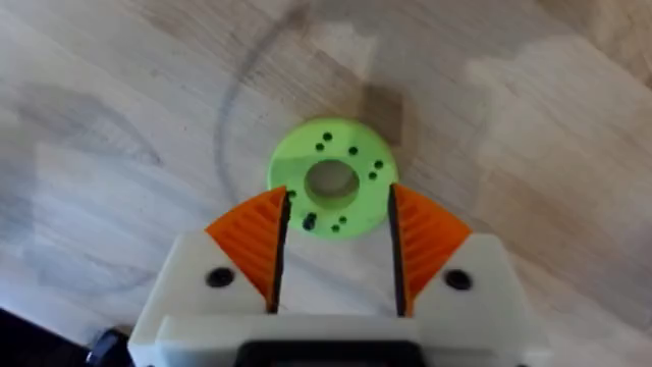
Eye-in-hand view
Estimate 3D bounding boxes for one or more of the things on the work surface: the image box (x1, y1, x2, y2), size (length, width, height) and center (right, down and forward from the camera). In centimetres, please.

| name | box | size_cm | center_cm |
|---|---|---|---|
| green plastic ring | [268, 118, 398, 240] | [8.3, 8.1, 2.3] | [0.4, -0.5, 25.5] |

